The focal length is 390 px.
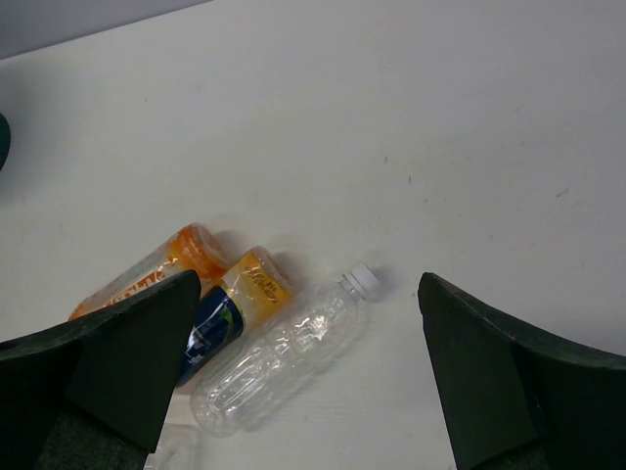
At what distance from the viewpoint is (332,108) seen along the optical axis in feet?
1.464

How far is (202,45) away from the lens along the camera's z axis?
1.704 ft

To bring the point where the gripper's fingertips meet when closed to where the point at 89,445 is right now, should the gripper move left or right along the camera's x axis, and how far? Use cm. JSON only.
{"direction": "left", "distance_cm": 4.5}

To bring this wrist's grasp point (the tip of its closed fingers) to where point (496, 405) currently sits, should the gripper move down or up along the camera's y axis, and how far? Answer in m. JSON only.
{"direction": "down", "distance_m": 0.019}

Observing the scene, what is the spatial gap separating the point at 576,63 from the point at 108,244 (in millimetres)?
569

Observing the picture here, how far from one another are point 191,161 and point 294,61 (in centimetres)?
17.9

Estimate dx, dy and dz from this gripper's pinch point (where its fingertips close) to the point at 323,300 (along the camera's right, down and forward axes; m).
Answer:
(0.007, 0.044, 0.207)

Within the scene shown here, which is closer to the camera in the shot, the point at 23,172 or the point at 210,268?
the point at 210,268

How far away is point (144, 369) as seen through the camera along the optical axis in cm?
10.7

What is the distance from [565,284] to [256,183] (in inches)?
12.98

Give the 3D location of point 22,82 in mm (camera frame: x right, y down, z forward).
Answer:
(-466, -233, 592)

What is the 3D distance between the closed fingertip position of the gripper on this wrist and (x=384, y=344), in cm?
24.6

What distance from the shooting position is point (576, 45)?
395 millimetres

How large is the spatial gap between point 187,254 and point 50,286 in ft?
0.799

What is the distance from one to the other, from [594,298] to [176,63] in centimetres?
56.0

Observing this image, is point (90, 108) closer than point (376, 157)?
No

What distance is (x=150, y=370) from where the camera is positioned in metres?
0.111

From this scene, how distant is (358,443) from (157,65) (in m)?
0.533

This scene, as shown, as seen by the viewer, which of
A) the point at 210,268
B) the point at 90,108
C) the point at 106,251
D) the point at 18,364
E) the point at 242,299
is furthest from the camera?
the point at 90,108

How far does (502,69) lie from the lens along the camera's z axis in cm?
40.8

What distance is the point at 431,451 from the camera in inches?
13.30

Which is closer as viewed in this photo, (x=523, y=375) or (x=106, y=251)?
(x=523, y=375)

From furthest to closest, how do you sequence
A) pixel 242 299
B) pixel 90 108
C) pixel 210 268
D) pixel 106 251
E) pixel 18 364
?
pixel 90 108 > pixel 106 251 > pixel 210 268 > pixel 242 299 > pixel 18 364

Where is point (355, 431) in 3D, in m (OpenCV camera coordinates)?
(0.032, 0.186, 0.357)

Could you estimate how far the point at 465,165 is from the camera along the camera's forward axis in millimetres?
393

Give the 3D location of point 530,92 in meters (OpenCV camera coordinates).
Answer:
(0.217, -0.145, 0.395)

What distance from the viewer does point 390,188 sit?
405 millimetres
